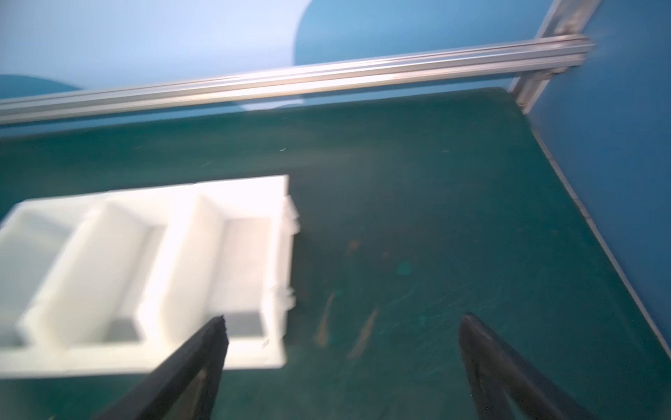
how far is it point column 348, row 281 to point column 114, row 89
a: 31.5 cm
b: 53.1 cm
c: 18.6 cm
Answer:
b
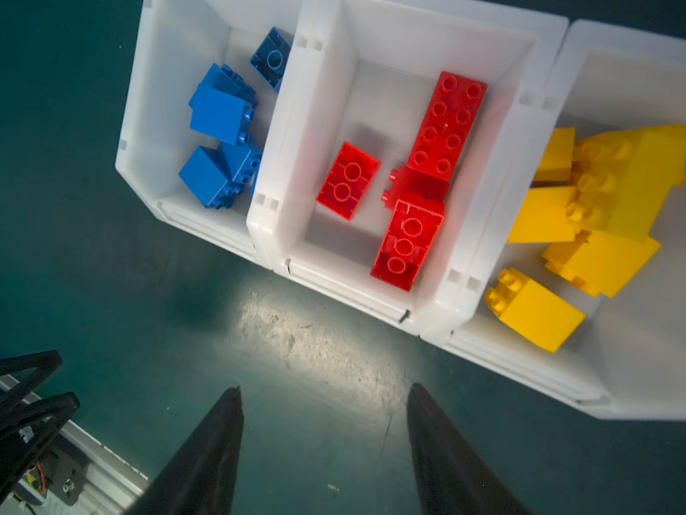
how far is it point column 646, row 89 to point column 459, row 128
a: 8.7 cm
b: 20.0 cm
c: 30.3 cm
d: 13.2 cm
Answer:
a
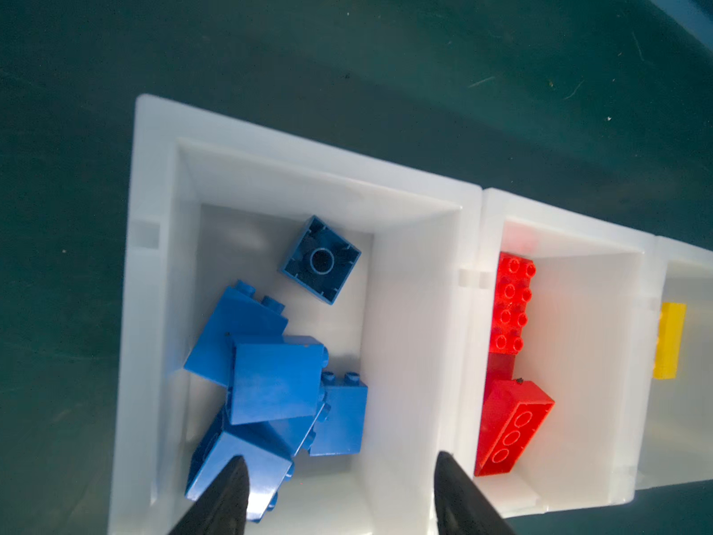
how far is it point column 656, row 51 to point column 277, row 298
a: 38.5 cm
b: 78.6 cm
c: 18.8 cm
Answer:
a
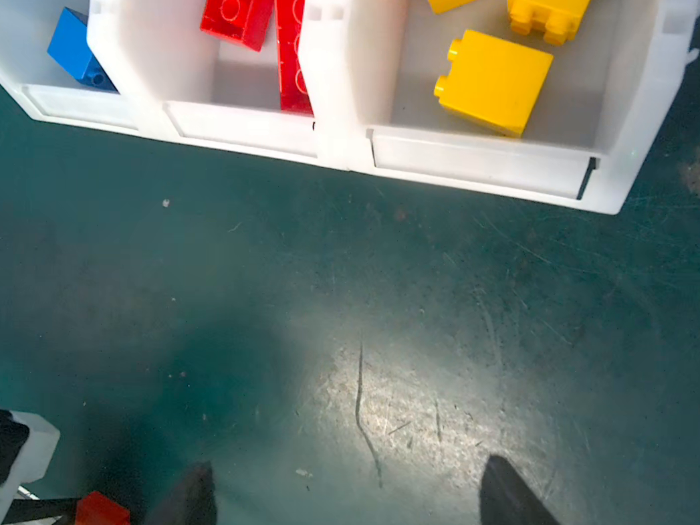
how far is it point column 170, row 523 to point column 208, row 290
a: 23.3 cm
b: 15.1 cm
c: 6.3 cm
d: 9.7 cm
Answer:
a
